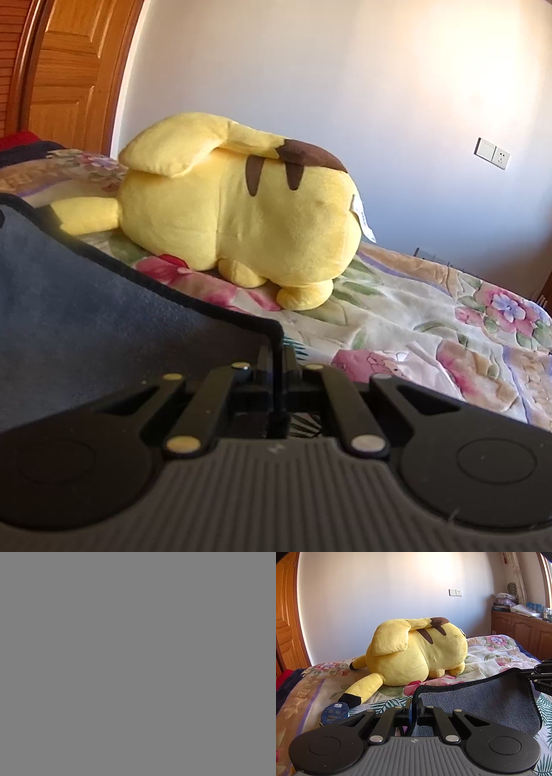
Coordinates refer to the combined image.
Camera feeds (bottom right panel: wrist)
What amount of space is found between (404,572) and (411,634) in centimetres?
114.7

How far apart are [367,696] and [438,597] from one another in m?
1.354

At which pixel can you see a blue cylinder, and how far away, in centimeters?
[335,712], 21.4 centimeters

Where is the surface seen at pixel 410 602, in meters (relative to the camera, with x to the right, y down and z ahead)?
(-0.053, -0.749, 1.244)

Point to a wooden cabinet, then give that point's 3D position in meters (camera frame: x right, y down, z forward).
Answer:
(522, 632), at (1.182, -0.422, 0.996)

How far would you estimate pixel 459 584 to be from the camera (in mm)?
1213

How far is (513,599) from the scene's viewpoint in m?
1.076

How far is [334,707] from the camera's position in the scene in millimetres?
224

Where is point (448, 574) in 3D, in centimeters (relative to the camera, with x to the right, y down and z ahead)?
(38.7, -112.9, 114.6)

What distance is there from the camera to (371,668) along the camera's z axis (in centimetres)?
39.7

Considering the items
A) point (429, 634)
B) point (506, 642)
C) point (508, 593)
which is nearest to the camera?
point (429, 634)

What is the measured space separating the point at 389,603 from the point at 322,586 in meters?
0.859

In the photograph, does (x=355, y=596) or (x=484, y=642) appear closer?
(x=484, y=642)

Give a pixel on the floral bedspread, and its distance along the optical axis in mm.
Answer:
(491, 658), 568 mm

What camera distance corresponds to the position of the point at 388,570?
1031mm

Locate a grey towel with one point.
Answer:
(479, 700)

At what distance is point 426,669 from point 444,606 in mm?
1194

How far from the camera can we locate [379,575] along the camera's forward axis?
3.411ft

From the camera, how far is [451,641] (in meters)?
0.428

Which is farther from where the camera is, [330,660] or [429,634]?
[330,660]

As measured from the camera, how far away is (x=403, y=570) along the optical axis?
1060 millimetres

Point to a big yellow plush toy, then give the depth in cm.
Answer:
(414, 655), 40.7 cm
